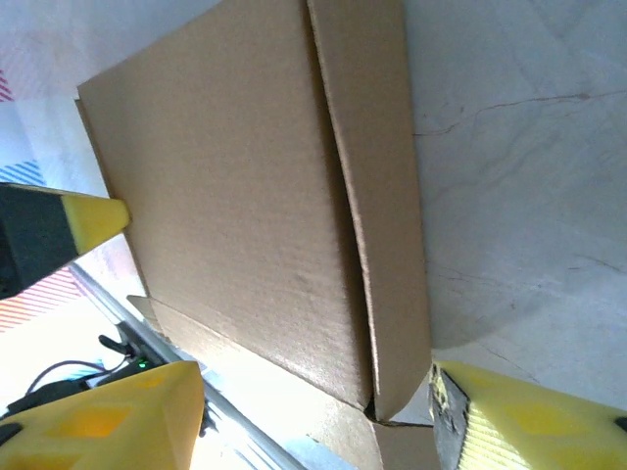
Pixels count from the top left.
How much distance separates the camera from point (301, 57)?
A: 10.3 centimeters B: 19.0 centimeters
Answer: A: 10.3 centimeters
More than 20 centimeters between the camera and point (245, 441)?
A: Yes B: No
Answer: A: Yes
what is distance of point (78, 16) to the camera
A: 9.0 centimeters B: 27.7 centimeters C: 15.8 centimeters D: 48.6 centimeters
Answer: B: 27.7 centimeters
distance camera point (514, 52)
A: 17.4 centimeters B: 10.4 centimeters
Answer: B: 10.4 centimeters
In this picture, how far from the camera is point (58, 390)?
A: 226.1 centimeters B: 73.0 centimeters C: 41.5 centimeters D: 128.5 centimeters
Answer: C: 41.5 centimeters
